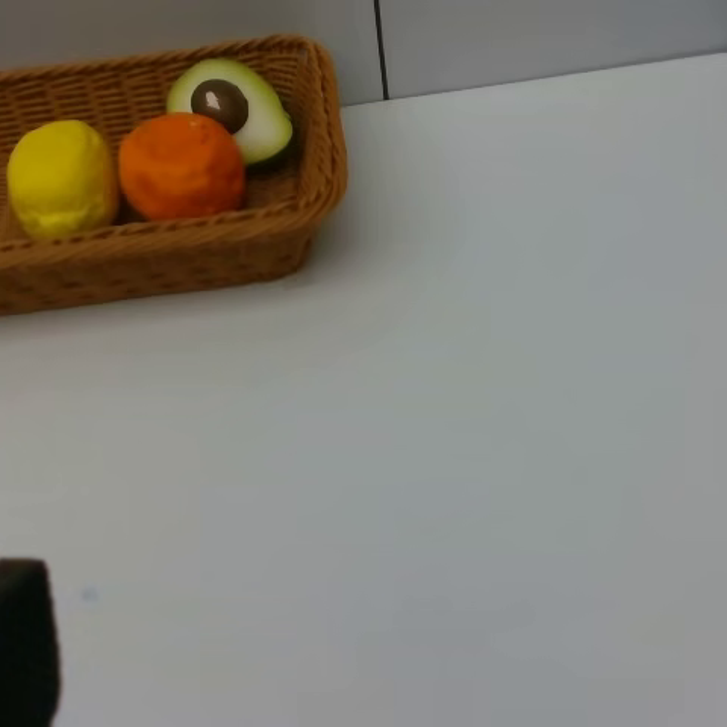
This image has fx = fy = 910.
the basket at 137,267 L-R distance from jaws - 14.5 centimetres to the left
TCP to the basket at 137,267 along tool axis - 39.7 centimetres
